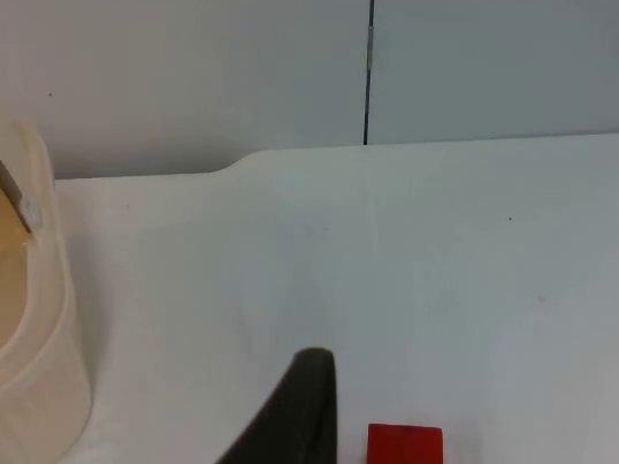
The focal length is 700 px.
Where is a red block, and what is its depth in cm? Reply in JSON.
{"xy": [405, 446], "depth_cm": 45.4}
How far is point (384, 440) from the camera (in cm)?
45.7
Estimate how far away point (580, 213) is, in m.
0.67
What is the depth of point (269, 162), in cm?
69.6
